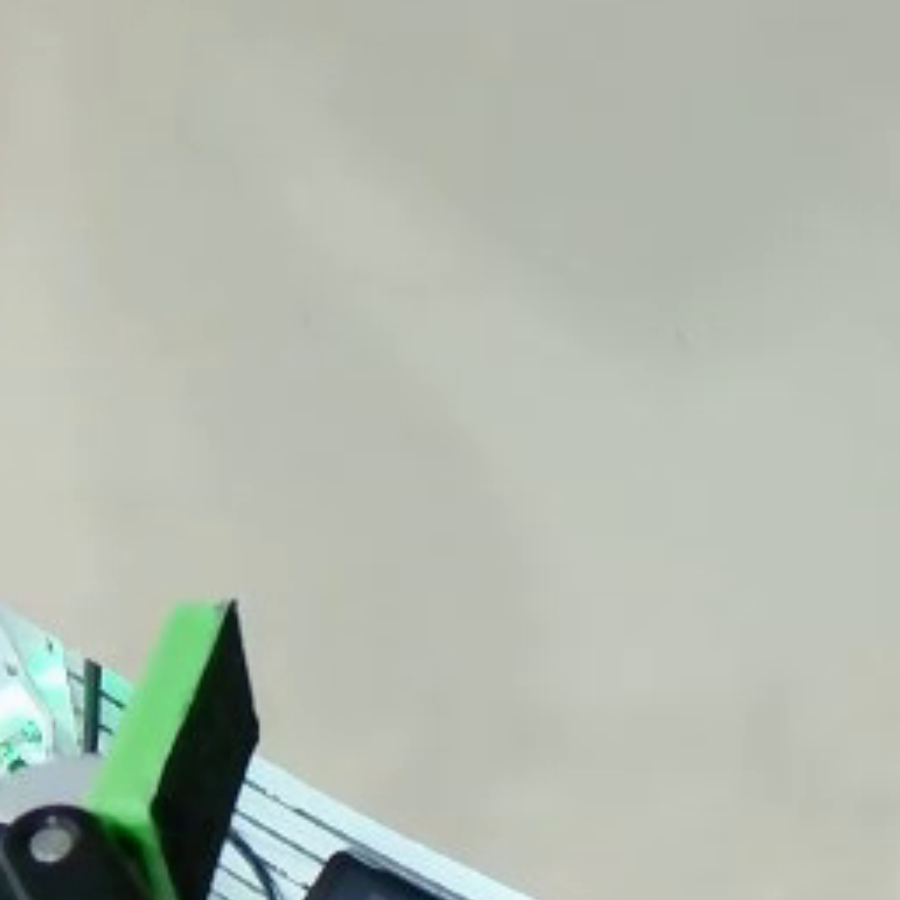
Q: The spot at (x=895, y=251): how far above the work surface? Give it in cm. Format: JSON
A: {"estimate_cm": 0.0}
